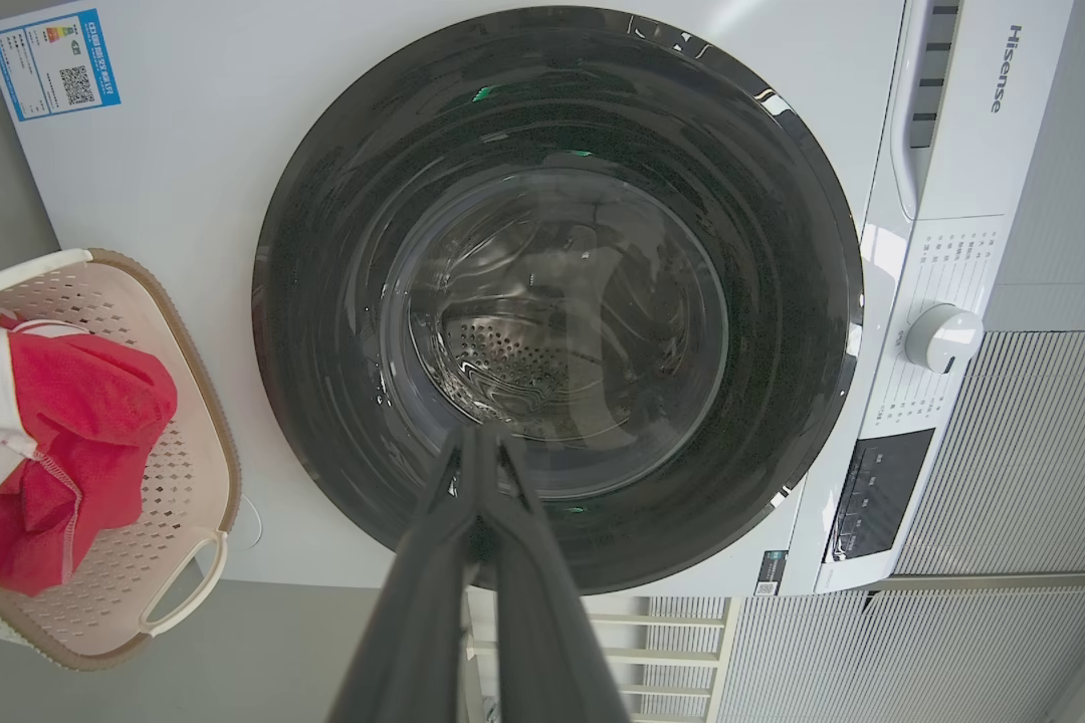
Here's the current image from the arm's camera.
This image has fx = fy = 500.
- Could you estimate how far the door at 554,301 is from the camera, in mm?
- 412 millimeters
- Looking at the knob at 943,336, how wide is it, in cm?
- 5.0 centimeters
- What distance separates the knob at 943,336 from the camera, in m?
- 0.361 meters
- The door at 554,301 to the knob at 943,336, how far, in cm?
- 29.5 centimeters
